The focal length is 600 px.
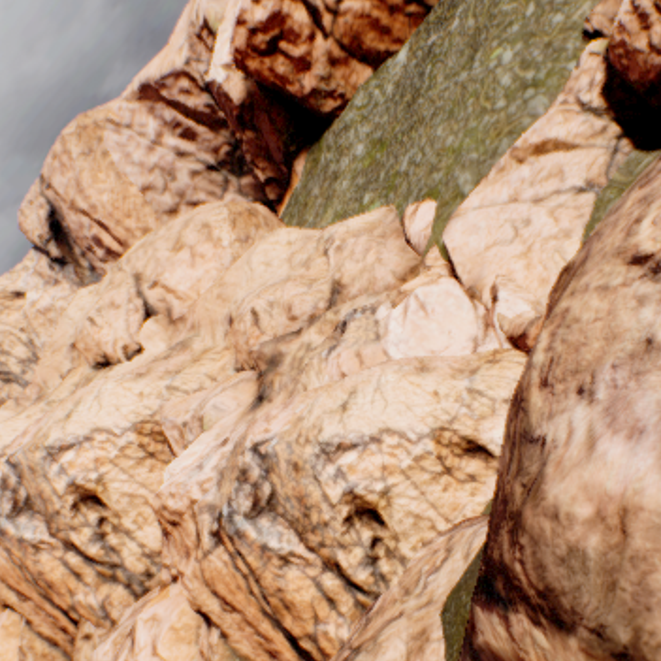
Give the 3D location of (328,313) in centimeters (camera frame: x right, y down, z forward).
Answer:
(-1, -72, 3288)

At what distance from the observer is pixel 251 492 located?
76.0 feet

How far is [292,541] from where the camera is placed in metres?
21.8

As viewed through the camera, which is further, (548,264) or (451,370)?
(548,264)

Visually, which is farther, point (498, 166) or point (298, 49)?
point (298, 49)

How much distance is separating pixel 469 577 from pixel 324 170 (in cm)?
5273

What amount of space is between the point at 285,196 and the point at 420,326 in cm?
4646

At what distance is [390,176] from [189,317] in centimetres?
2289

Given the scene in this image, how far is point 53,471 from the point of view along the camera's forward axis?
40149 millimetres

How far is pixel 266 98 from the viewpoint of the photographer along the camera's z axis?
209 feet

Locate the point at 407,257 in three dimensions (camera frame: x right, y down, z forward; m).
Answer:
(4.28, -3.78, 33.37)

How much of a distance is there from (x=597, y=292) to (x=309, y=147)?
63457 mm

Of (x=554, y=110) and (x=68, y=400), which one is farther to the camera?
(x=68, y=400)

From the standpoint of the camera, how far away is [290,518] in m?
22.4

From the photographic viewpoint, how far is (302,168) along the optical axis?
210 ft

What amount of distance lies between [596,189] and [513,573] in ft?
89.0

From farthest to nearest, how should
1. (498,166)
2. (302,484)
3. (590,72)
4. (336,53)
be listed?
1. (336,53)
2. (498,166)
3. (590,72)
4. (302,484)

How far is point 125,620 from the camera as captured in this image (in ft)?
120

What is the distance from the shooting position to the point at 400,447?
68.4ft

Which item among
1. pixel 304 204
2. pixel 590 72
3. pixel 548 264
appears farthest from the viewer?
pixel 304 204

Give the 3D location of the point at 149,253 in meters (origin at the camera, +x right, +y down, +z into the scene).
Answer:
(-16.28, -6.58, 57.93)

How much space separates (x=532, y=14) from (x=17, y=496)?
44.7 meters

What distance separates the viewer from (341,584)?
68.1ft
